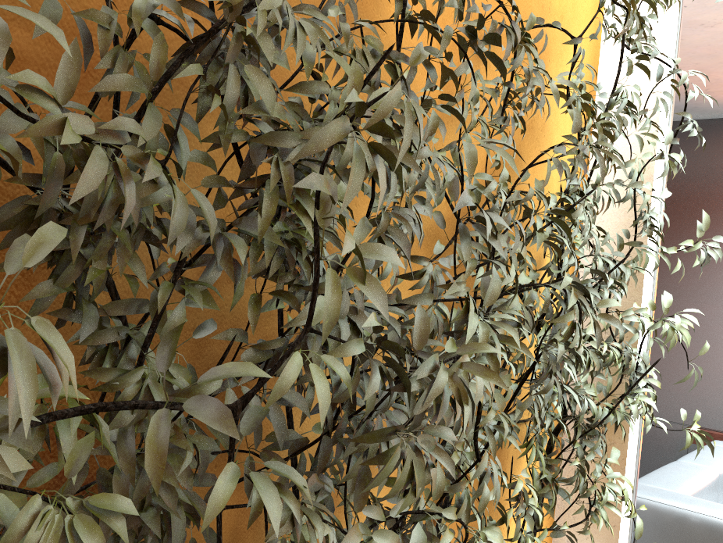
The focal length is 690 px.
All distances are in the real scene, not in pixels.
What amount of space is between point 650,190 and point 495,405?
1.07 metres

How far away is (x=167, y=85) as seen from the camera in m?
1.21

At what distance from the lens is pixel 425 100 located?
146 cm

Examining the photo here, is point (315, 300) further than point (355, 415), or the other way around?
point (355, 415)

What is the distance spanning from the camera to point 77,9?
1074 millimetres

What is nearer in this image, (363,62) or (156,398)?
(156,398)

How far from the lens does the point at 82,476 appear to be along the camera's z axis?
960mm

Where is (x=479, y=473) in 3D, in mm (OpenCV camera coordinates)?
(237, 407, 1402)

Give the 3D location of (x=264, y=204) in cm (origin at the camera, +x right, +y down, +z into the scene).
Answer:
(-13, -9, 95)

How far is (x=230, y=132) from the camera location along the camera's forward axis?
1004 mm

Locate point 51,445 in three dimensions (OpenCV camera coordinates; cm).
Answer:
(-49, 28, 109)

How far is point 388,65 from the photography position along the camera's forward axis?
1.27m

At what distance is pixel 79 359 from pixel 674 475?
312 centimetres

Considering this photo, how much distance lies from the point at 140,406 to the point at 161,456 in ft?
0.27

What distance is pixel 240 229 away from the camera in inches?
39.3

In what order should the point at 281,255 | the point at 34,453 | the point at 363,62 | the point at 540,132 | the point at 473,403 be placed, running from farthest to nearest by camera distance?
1. the point at 540,132
2. the point at 363,62
3. the point at 281,255
4. the point at 473,403
5. the point at 34,453

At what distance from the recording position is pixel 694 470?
353cm

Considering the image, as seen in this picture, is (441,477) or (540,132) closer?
(441,477)

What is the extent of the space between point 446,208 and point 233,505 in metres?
1.25

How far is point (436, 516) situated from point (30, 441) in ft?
2.92

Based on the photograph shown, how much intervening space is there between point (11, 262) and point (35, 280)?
0.50 meters

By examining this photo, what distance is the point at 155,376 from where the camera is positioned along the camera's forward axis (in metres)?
1.00

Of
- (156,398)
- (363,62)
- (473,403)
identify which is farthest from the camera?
(363,62)
